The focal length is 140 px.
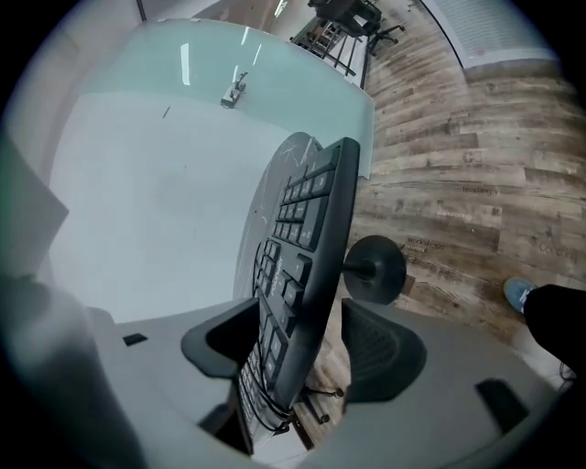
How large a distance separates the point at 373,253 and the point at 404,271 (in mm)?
209

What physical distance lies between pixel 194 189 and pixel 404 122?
142.9 cm

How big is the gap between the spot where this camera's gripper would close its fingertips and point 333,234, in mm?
64

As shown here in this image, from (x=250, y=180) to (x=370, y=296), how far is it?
0.97 m

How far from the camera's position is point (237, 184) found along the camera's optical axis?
735 mm

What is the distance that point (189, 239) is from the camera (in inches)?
27.31

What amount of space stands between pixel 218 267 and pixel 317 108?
1.21 metres

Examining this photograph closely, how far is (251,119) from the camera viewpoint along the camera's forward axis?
666 mm

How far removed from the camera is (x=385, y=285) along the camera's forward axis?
65.1 cm

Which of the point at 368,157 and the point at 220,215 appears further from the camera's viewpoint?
the point at 368,157

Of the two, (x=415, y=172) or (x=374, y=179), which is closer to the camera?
(x=415, y=172)

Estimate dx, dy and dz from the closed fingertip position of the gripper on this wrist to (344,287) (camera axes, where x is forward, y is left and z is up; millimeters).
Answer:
(821, -359, -337)

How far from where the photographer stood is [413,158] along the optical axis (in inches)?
24.46

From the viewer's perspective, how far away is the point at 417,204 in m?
0.59

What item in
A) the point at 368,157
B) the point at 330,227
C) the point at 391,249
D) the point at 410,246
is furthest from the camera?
the point at 368,157

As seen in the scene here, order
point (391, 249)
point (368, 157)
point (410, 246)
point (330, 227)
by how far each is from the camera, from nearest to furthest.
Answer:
point (330, 227) < point (410, 246) < point (391, 249) < point (368, 157)

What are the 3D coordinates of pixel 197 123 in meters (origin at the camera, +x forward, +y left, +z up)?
(0.563, 0.559, 0.624)

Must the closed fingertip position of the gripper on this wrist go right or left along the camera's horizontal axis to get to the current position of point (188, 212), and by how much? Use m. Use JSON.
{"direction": "left", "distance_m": 0.600}

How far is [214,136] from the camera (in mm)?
623

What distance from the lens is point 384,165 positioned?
2.657 feet

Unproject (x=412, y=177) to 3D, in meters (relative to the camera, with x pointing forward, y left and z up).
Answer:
(0.627, -0.672, 0.321)

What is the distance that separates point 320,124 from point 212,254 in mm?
1064

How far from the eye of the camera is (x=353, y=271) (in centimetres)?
68.0

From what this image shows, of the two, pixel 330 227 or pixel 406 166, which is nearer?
pixel 330 227

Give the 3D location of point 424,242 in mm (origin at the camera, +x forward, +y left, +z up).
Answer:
(537, -634, -46)

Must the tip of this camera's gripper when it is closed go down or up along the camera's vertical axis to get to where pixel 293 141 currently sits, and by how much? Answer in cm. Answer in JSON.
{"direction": "up", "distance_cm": 25.8}

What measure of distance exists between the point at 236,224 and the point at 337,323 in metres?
0.99
